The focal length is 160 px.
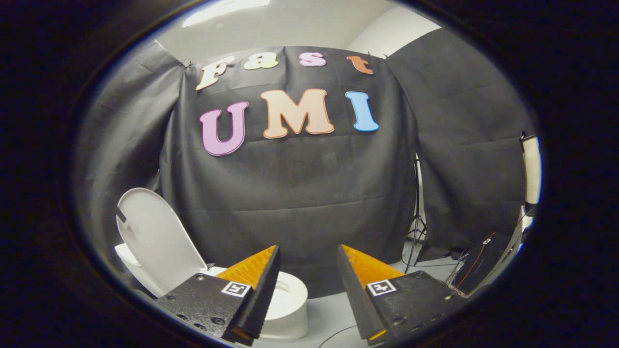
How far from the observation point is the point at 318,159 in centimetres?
73.8

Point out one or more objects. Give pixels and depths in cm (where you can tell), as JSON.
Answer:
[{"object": "black cloth wall", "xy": [299, 193], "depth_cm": 71.3}, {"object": "pale floor", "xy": [329, 314]}, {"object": "toilet lid", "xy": [157, 237]}, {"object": "white toilet bowl", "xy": [289, 302]}, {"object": "thin tripod stand", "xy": [417, 217], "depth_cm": 96.9}]

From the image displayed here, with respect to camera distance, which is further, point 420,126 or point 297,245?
point 420,126

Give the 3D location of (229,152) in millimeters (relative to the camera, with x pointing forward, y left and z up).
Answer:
(664, 404, 137)

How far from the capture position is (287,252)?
688 millimetres

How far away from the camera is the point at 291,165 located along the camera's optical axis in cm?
71.4

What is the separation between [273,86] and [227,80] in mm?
326

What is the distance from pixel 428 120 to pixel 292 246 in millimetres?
1276

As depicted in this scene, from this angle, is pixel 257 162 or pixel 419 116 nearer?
pixel 257 162

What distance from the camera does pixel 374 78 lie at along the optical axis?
2.847ft

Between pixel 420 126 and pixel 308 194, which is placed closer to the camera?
pixel 308 194

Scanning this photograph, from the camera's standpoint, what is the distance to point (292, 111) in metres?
0.72

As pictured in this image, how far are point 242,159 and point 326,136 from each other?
0.43 meters

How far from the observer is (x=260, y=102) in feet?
2.28

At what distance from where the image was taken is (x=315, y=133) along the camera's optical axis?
739mm

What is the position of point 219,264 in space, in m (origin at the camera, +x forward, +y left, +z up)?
(0.619, 0.534, -0.566)

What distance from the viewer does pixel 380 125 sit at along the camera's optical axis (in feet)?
2.69

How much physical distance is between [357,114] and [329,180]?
1.506 ft
